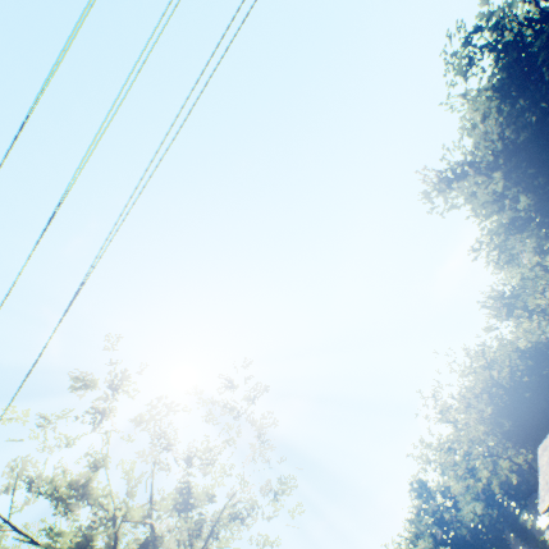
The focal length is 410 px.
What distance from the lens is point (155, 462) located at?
19.6 meters

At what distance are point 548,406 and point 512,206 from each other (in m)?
20.8

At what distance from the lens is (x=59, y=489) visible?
16.1 metres

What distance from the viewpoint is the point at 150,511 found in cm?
1783

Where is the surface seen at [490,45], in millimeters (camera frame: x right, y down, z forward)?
(19728, -20198, 37628)

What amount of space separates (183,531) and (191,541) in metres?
4.35

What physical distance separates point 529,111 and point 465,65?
7683 mm

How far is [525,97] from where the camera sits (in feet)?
117

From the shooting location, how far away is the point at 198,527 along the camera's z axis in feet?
58.0

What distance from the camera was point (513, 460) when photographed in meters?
56.7

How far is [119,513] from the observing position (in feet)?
61.5

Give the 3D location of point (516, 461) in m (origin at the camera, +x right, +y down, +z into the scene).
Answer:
(38.00, 29.38, 56.52)

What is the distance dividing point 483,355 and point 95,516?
112 ft

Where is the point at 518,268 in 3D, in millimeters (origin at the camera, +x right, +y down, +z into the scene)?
(34621, -668, 54268)

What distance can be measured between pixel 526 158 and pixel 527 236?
882 cm

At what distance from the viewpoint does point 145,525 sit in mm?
17134

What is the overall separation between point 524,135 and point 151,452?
133 feet

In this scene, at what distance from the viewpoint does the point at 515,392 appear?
3642cm
